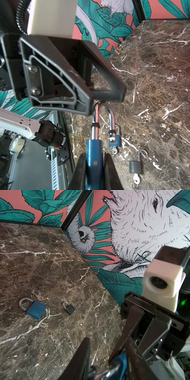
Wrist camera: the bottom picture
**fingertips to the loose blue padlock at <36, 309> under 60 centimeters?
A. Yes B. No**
A

